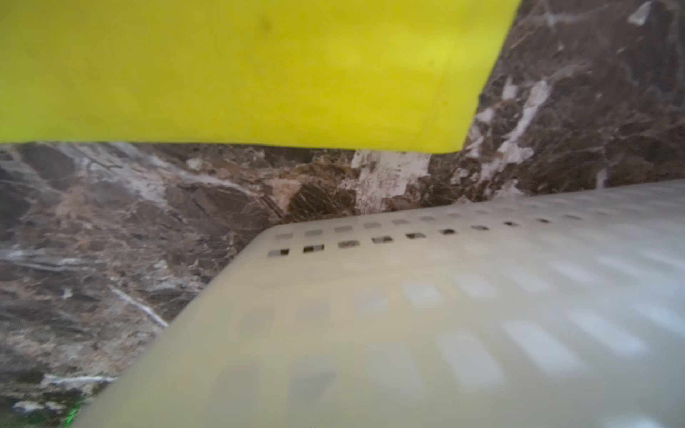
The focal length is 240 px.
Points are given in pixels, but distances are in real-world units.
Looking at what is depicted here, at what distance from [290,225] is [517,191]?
4.30 inches

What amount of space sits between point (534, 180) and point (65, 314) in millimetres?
240

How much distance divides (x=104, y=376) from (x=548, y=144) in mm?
269

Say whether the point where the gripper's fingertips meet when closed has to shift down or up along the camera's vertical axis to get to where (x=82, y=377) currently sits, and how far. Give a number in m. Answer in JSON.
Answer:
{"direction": "down", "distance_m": 0.043}

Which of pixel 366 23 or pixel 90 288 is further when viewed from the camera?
pixel 90 288

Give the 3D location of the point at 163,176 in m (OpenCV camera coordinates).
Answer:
(-0.068, -0.013, 0.095)

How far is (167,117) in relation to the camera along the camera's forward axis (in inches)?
3.33

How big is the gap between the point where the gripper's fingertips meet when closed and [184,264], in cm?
8.0

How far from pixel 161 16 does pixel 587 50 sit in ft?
0.482

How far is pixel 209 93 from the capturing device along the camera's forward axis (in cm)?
8.2

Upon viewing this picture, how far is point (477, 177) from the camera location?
4.30 inches

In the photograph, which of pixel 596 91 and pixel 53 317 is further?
pixel 53 317

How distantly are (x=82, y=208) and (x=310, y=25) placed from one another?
0.111 meters

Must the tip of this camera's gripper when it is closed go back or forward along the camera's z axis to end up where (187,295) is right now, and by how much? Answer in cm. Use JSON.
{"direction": "forward", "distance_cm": 2.9}

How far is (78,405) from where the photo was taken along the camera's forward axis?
0.157 m

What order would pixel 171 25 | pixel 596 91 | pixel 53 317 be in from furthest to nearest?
pixel 53 317 → pixel 596 91 → pixel 171 25

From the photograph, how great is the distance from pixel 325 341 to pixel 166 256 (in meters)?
0.100

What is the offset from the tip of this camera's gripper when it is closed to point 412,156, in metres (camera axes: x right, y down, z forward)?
(0.032, -0.073, 0.006)

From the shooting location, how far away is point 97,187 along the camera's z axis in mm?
94

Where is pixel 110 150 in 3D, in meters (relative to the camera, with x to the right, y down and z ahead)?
(-0.083, -0.022, 0.088)

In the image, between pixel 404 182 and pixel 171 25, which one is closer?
pixel 171 25

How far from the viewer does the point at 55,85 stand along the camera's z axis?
2.99 inches

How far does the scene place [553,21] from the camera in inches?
3.31

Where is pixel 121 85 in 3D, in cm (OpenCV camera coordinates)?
(-7.0, -3.9, 7.8)

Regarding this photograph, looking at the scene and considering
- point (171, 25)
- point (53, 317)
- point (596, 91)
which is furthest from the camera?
point (53, 317)

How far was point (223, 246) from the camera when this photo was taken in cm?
11.2

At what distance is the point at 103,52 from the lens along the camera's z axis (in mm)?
73
